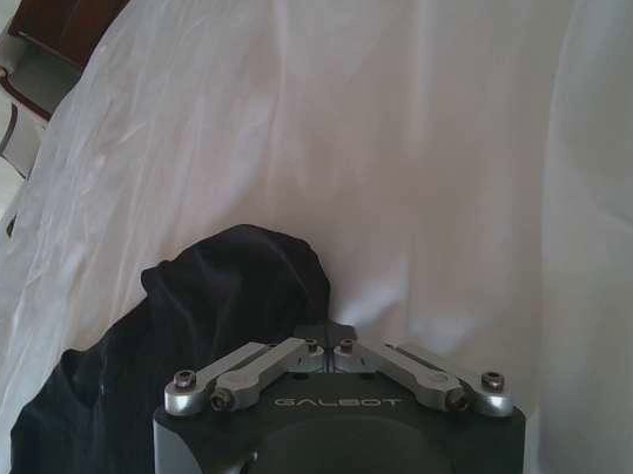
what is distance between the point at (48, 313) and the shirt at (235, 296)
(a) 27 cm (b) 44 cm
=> (b)
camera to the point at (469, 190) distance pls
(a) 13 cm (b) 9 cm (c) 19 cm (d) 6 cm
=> (c)
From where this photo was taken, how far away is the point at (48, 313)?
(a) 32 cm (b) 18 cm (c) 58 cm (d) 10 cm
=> (c)
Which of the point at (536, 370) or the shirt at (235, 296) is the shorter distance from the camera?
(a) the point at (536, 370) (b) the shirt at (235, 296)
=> (a)
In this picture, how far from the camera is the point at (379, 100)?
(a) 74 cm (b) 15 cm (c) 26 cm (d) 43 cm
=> (c)
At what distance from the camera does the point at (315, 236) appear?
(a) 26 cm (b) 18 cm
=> (a)
